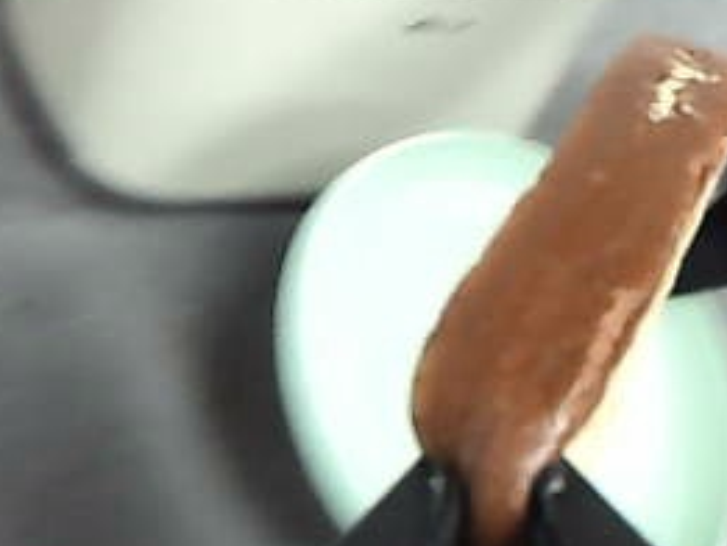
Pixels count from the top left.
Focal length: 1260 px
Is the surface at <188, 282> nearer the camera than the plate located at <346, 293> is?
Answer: no
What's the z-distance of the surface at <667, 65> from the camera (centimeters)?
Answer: 14.8 cm
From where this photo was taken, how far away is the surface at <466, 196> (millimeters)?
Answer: 523 mm
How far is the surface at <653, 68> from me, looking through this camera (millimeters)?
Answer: 149 mm
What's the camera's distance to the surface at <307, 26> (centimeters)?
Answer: 49.2 cm
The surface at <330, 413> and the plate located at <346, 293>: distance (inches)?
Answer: 2.2 in
